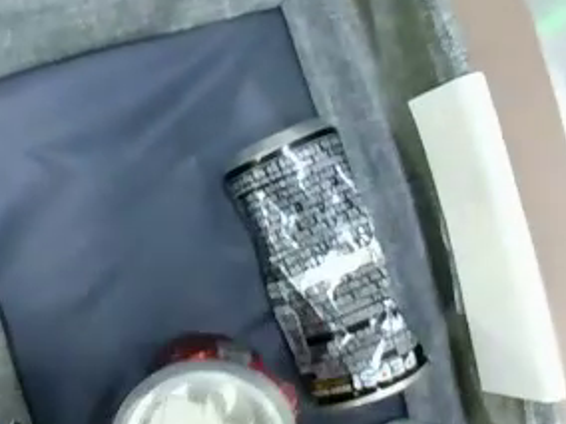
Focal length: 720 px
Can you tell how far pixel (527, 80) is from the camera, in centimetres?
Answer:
Its depth is about 36.4 centimetres.
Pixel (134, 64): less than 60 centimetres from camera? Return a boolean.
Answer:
True
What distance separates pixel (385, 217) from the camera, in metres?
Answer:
Depth: 0.333 metres.
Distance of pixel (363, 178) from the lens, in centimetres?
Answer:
That's 33.4 centimetres.
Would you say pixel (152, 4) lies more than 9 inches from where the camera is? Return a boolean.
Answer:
True
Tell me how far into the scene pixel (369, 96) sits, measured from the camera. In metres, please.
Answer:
0.330 metres from the camera.
